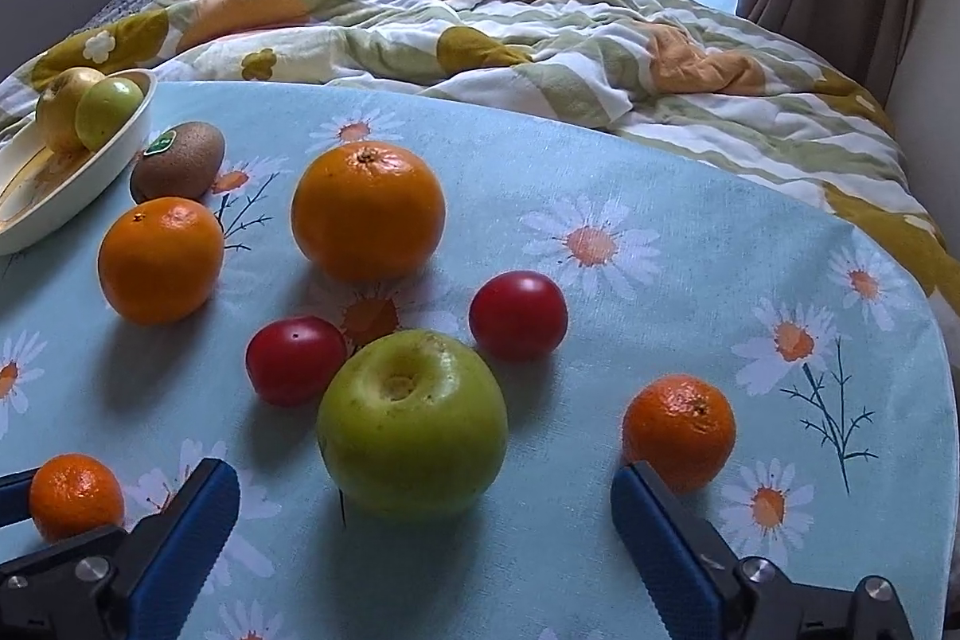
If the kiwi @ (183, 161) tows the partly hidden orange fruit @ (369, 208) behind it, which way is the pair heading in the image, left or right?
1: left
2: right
1
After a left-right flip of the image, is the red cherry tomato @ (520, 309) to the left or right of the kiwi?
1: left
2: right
1
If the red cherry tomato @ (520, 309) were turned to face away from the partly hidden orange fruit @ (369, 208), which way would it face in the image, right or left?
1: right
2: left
1
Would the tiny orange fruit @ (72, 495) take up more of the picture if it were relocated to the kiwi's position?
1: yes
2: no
2
